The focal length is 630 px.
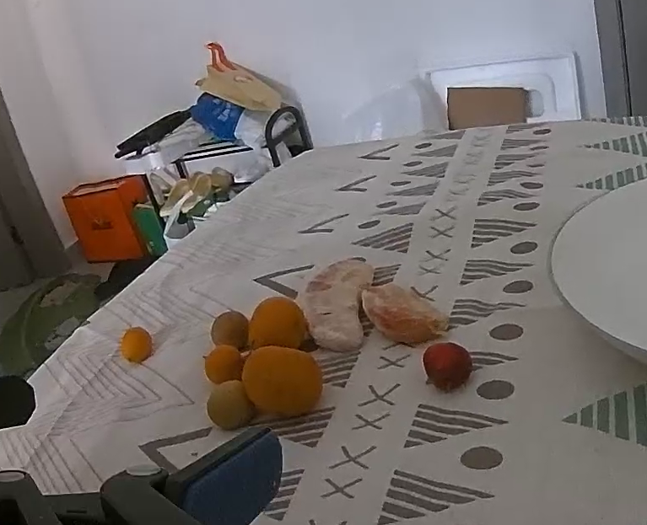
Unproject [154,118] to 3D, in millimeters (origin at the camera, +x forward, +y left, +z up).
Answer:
(2440, 698, 570)

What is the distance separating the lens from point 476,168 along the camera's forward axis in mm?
563

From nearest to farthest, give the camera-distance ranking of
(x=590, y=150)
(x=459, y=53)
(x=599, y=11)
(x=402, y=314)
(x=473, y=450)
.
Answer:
(x=473, y=450)
(x=402, y=314)
(x=590, y=150)
(x=599, y=11)
(x=459, y=53)

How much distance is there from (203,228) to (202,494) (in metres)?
0.544

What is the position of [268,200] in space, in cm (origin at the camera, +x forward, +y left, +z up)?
(65.4, 5.8, 6.4)

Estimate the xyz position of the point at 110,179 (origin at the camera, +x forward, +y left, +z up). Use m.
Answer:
(2.696, 0.969, 0.368)

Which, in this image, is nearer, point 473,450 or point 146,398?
point 473,450

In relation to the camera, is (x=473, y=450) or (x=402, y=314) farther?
(x=402, y=314)

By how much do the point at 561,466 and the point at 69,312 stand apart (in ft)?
8.078

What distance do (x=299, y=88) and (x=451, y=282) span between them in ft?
5.951

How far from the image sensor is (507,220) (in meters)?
0.447

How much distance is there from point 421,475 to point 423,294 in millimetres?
156

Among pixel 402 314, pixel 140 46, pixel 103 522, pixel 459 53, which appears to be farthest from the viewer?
pixel 140 46

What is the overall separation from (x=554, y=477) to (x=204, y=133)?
6.707ft

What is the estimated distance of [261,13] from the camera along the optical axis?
79.63 inches

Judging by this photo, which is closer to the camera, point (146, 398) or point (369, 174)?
point (146, 398)

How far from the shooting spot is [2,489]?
8.3 cm

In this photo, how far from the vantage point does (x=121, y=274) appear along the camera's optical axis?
2533 mm

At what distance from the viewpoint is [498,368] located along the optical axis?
31.9cm

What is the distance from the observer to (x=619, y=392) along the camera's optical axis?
0.273 metres

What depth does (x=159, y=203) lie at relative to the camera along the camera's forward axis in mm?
2346

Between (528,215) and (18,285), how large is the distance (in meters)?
3.017

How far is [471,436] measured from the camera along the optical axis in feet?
0.930
